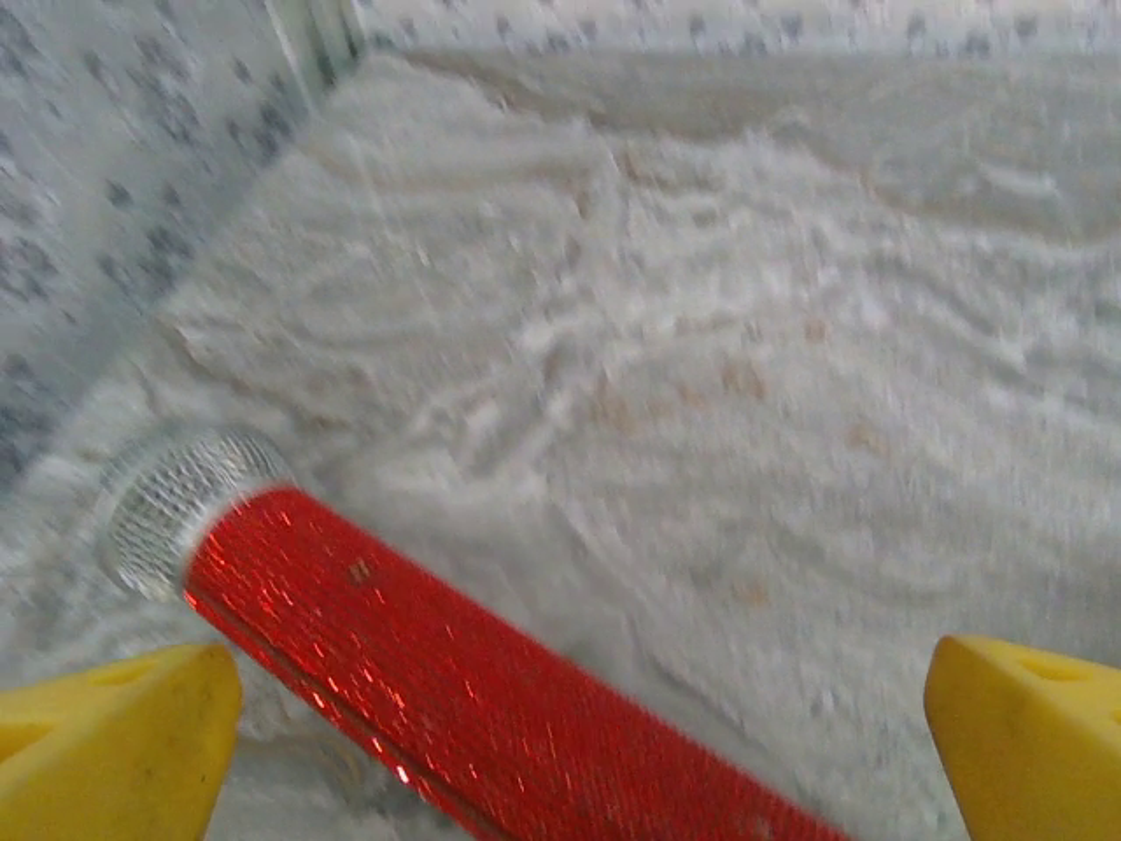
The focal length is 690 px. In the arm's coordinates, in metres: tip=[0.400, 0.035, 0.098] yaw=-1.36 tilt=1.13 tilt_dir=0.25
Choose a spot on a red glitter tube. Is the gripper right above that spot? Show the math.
Red glitter tube: pixel (531, 752)
Spot straight below the gripper: (598, 763)
Offset right in the picture ≈ -0.013 m
Offset up in the picture ≈ 0.002 m
Picture right, in the arm's axes = (cos(yaw), sin(yaw)) = (cos(-1.36), sin(-1.36)) = (0.209, -0.978)
Picture up, in the arm's axes = (-sin(yaw), cos(yaw)) = (0.978, 0.209)
Move = offset right × picture right + offset up × picture up = -0.013 × (0.209, -0.978) + 0.002 × (0.978, 0.209) = (-0.001, 0.013) m
Goal = tip + move = (0.400, 0.035) + (-0.001, 0.013) = (0.399, 0.048) m
Length of the move = √((-0.001)² + 0.013²) = 0.013 m
Lined up (within 0.02 m)? 0.013 < 0.02, so yes
